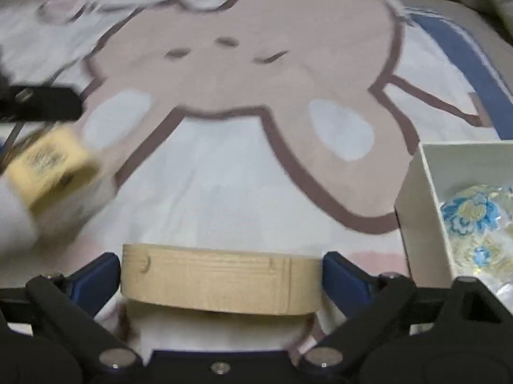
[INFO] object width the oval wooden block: 2.2 cm.
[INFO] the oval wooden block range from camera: 11.8 cm.
